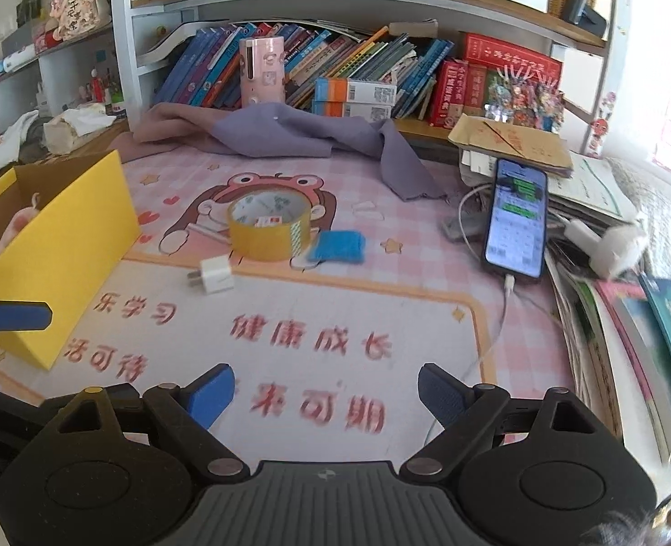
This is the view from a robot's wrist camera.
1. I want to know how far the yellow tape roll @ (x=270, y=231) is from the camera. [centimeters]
32.4 centimeters
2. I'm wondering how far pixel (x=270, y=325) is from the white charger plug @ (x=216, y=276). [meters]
0.069 meters
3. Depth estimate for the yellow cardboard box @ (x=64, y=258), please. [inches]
9.5 inches
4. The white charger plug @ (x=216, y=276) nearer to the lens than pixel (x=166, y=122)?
yes
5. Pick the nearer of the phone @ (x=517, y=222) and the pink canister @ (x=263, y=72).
the phone
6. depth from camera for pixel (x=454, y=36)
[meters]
0.594 meters
